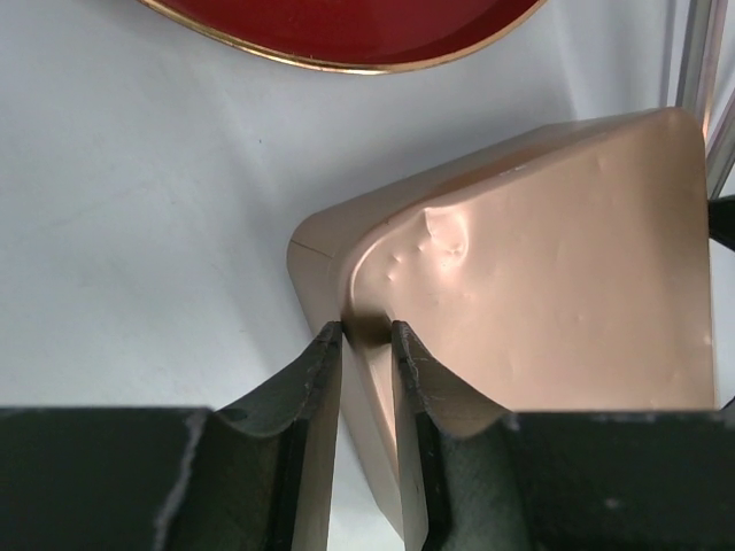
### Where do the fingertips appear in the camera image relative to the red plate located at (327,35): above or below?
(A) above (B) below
B

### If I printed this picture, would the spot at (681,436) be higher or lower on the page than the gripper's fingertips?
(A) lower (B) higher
A

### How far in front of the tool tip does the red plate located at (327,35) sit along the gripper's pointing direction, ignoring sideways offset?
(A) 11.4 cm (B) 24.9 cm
A

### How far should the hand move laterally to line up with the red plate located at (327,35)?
1.6 cm left.

